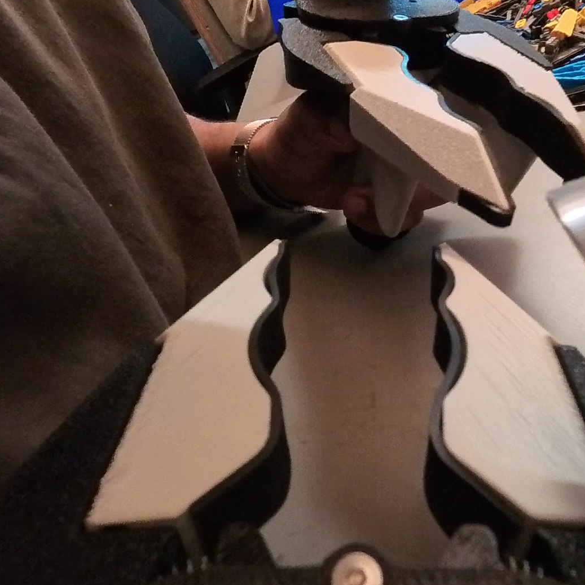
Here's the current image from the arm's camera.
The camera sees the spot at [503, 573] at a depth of 4.9 cm.
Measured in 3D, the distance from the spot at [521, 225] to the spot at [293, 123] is 13.2 cm.
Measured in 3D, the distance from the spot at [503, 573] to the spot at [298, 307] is 22.6 cm.
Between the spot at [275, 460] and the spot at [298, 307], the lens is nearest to the spot at [275, 460].
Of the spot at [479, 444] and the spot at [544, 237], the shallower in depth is the spot at [479, 444].
